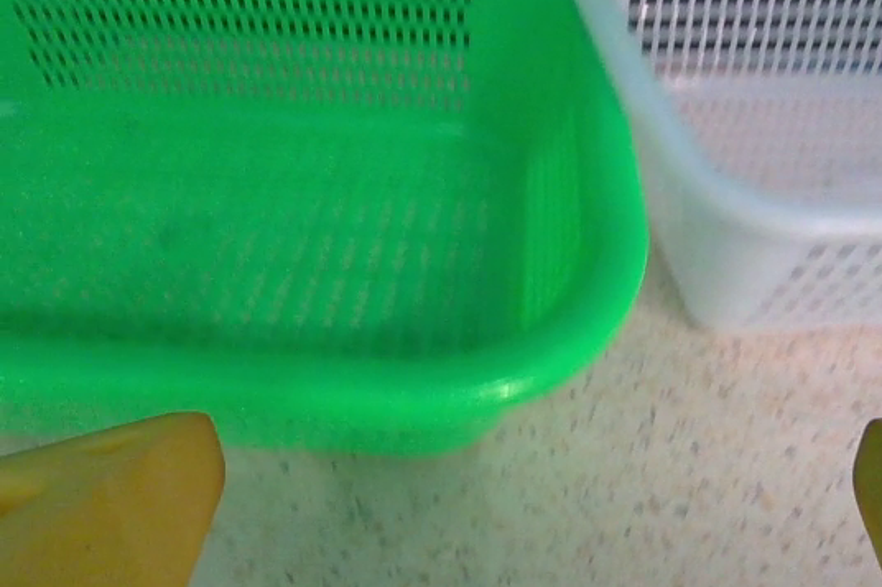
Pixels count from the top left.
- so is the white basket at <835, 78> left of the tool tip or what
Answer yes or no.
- No
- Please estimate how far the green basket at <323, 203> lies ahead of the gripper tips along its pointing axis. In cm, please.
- About 21.9 cm
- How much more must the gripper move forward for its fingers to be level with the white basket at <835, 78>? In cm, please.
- About 35.7 cm
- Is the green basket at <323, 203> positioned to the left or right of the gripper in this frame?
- Left
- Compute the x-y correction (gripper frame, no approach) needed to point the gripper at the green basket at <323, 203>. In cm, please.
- Left: 10.7 cm, down: 6.6 cm
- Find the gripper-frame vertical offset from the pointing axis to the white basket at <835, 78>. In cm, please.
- Down: 3.7 cm
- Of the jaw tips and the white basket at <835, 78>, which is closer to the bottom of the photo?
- The jaw tips
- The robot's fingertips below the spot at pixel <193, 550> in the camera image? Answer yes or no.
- No
